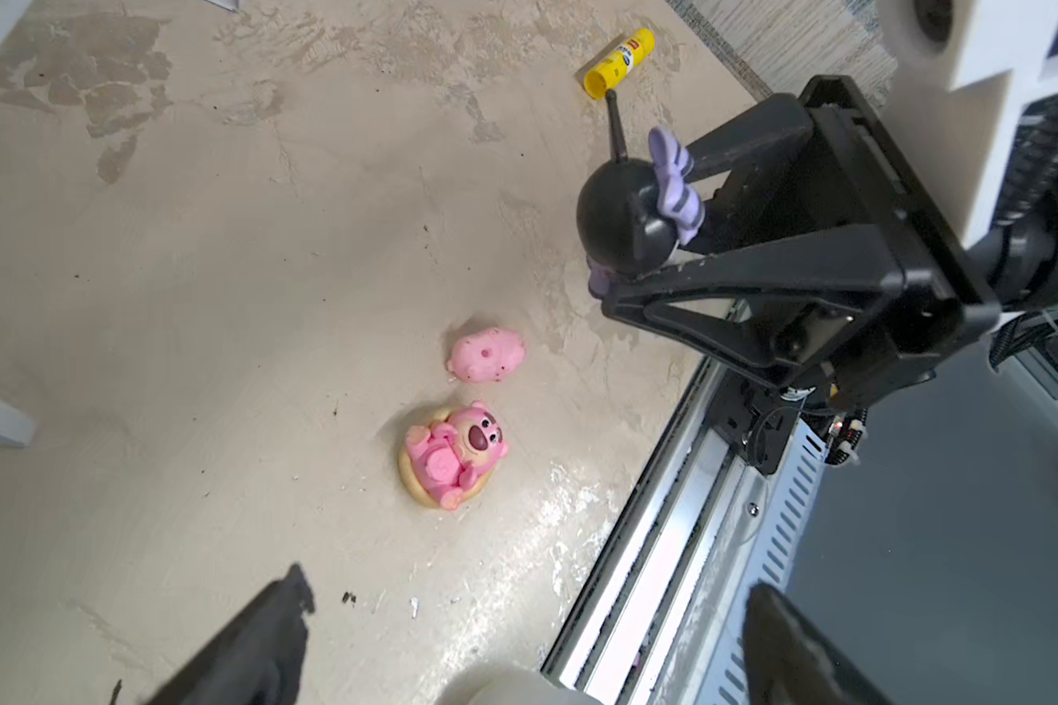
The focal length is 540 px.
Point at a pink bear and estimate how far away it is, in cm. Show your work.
Position in the image: (457, 448)
Edges: (414, 475), (504, 439)
Apparent size = √((504 - 414)² + (475 - 439)²) = 97 px
True size ≈ 5.4 cm
Depth = focal length × true size / apparent size = 540 × 5.4 / 97 = 30.1 cm
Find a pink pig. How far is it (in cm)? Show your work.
Position in the image: (484, 357)
Edges: (450, 358), (524, 352)
Apparent size = √((524 - 450)² + (358 - 352)²) = 74 px
True size ≈ 4.8 cm
Depth = focal length × true size / apparent size = 540 × 4.8 / 74 = 35.0 cm
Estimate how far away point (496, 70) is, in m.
0.46
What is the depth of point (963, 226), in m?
0.16
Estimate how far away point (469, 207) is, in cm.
40.4
